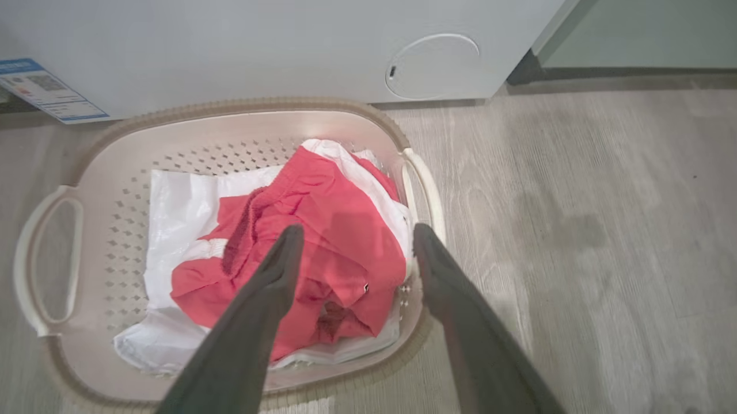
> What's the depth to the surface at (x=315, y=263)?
212 mm
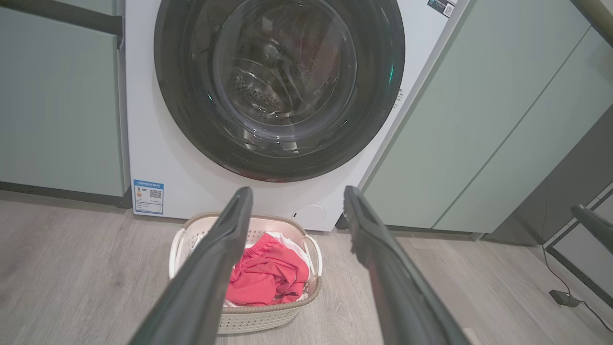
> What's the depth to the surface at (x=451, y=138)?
696 mm
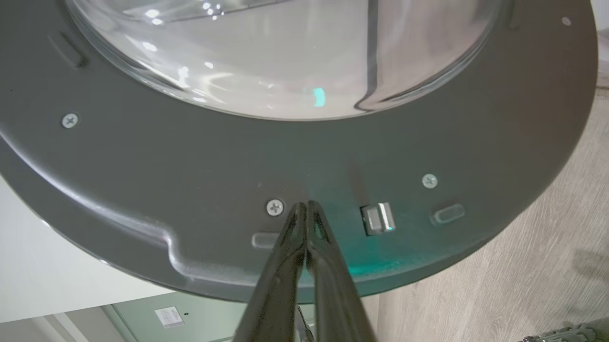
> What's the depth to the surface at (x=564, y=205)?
384 mm
